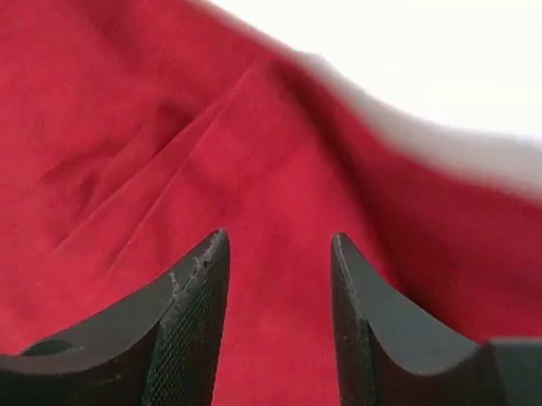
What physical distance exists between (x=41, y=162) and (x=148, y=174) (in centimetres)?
5.9

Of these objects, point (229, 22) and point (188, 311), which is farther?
point (229, 22)

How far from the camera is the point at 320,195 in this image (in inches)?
7.80

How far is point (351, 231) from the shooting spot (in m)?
0.199

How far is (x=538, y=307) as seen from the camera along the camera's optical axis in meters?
0.179

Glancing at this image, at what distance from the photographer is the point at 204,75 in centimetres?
19.7

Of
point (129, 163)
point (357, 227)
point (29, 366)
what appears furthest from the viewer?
point (129, 163)

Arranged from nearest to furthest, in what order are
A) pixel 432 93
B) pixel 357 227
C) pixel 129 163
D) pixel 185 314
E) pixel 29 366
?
pixel 29 366
pixel 185 314
pixel 432 93
pixel 357 227
pixel 129 163

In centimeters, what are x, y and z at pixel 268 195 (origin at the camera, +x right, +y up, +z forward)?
(-0.1, 0.3, 20.8)

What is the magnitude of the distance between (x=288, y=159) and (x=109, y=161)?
0.268ft

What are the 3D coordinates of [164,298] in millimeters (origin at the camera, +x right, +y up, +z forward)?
(-19, -17, 101)

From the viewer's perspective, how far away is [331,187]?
194mm

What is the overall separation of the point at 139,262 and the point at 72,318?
2.73 inches

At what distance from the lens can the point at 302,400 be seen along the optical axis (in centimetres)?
24.8

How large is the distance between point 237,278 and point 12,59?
130 mm

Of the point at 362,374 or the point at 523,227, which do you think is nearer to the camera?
the point at 362,374

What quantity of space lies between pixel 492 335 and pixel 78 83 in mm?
180

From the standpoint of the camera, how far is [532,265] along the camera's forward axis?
0.569 feet

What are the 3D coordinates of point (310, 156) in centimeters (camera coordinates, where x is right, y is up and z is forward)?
(1.3, 1.6, 19.3)

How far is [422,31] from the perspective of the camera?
0.160 meters

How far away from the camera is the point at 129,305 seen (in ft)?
0.323

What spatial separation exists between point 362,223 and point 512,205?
1.97 inches

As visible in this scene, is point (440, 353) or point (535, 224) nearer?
point (440, 353)
